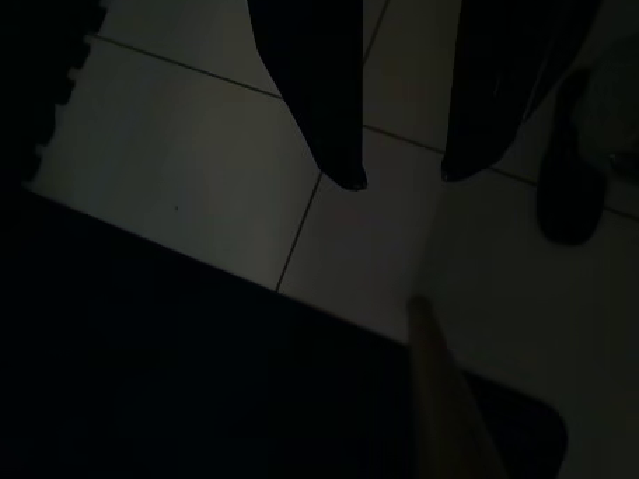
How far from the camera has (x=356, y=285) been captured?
2.212 ft

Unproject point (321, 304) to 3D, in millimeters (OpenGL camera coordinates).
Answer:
(3, -79, -681)

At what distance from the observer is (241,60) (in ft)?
2.378

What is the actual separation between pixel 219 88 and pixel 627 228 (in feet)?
1.718

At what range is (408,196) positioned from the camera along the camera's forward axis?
0.664m

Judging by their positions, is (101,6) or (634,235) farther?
(101,6)

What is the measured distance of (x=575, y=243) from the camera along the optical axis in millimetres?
615

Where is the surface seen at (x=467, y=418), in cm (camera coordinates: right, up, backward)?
(8.9, -10.8, -32.9)

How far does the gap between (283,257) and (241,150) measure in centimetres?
14.7

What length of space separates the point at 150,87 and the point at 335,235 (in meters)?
0.322

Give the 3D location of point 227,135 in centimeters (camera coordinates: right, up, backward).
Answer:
(-11.6, 13.3, -72.5)

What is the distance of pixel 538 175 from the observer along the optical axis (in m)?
0.629

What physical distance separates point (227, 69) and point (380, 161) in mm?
235

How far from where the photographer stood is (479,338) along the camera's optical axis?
0.637 meters

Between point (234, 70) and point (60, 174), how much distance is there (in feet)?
0.924

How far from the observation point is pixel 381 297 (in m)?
0.665

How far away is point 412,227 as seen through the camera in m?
0.661

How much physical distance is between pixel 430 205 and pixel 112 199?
420mm

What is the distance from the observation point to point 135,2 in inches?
30.33
